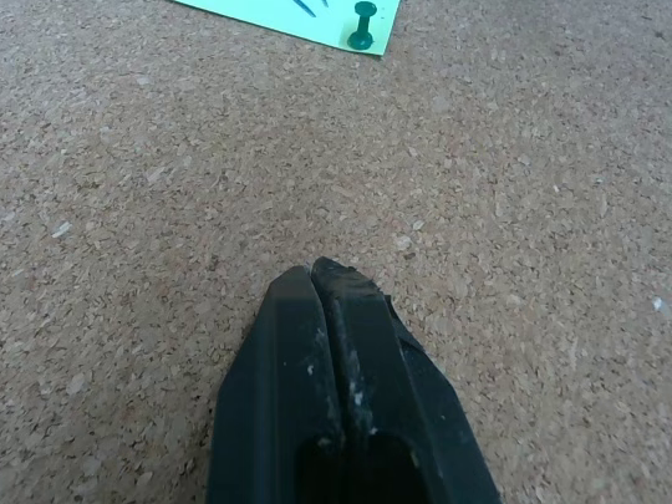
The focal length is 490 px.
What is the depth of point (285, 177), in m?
0.123
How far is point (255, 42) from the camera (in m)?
0.155
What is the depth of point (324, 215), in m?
0.117
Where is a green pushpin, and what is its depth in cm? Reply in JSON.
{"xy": [361, 40], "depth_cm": 15.4}
